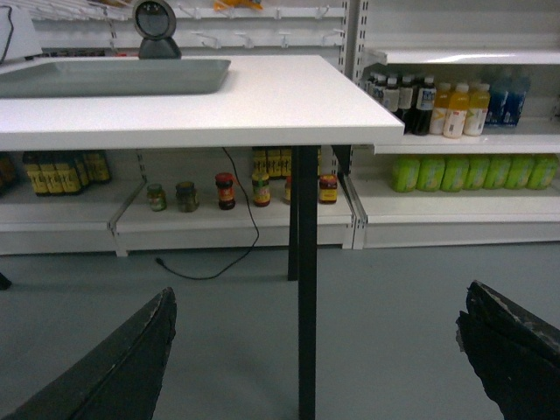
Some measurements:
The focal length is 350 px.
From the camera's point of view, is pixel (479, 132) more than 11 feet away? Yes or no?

No

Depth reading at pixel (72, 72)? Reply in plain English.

Somewhere near 2.4 feet.

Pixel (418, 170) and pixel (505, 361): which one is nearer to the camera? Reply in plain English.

It looks like pixel (505, 361) is nearer.

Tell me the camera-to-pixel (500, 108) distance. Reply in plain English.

Estimated at 4.8 feet.

